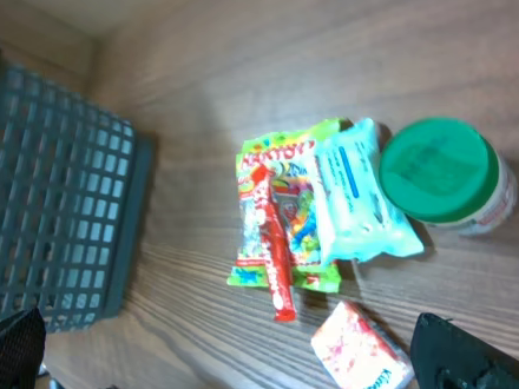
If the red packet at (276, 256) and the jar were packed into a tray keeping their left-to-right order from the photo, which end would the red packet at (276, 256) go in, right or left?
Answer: Left.
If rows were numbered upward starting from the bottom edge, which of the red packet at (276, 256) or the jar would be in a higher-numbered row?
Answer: The jar.
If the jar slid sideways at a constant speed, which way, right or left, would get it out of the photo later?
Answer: Left.
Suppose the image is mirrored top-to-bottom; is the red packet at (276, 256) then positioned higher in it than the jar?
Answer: Yes.
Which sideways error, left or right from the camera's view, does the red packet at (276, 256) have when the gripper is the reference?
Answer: Right.
